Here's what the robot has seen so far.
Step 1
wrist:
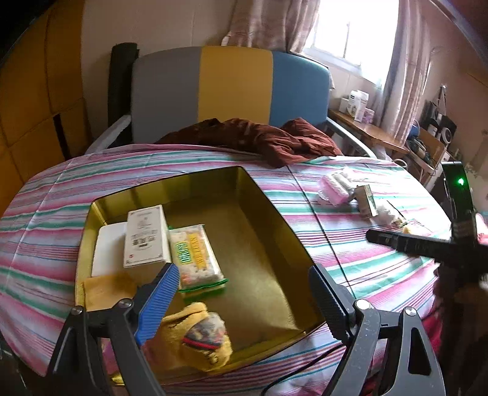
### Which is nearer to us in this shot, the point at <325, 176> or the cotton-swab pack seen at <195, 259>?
cotton-swab pack seen at <195, 259>

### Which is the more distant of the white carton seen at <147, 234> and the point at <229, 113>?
point at <229, 113>

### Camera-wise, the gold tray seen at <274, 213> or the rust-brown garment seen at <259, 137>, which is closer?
gold tray

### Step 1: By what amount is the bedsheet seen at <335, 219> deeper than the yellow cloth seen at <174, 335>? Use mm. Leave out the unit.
202

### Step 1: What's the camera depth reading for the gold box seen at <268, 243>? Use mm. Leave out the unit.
276

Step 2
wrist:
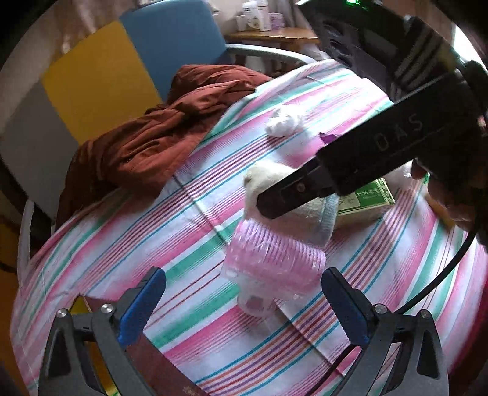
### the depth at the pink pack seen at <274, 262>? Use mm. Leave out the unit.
106

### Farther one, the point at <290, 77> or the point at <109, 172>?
point at <290, 77>

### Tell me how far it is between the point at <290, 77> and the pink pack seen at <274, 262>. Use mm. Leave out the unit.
360

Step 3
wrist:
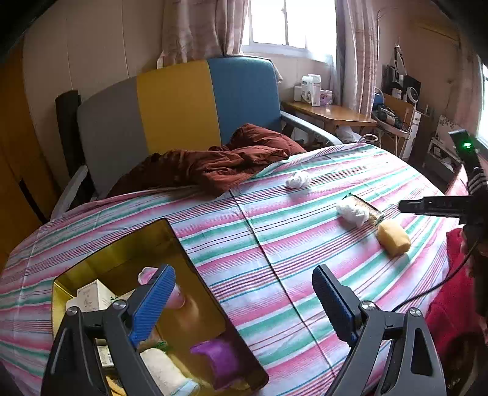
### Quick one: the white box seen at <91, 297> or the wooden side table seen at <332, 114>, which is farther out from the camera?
wooden side table

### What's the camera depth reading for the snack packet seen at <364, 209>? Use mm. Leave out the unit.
317

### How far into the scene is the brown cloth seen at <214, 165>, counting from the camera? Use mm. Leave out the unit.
415

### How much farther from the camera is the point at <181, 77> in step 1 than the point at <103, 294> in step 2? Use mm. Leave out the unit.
565

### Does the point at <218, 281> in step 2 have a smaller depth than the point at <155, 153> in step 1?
Yes

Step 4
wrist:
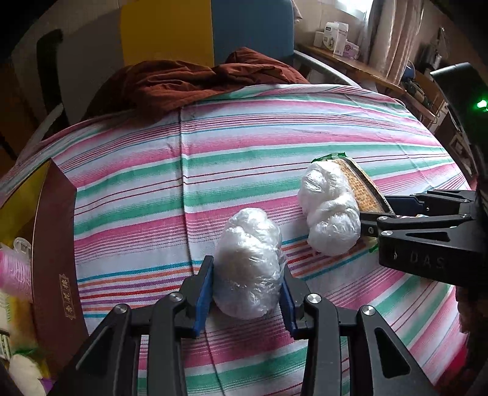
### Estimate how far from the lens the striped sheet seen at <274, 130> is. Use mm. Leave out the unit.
212

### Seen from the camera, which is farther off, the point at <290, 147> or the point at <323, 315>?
point at <290, 147>

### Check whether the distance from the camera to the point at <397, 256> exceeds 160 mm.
No

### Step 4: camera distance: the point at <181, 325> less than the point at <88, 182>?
Yes

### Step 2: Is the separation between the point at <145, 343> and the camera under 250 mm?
Yes

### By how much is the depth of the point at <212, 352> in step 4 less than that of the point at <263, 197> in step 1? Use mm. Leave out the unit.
181

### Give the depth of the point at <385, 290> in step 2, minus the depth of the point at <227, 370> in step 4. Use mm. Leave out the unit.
40

